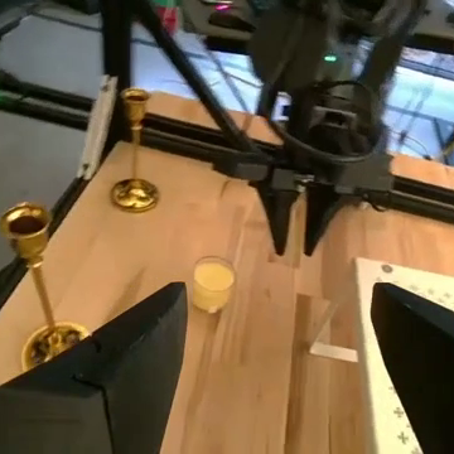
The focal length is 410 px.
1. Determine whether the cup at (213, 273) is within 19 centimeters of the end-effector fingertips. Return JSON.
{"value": false}
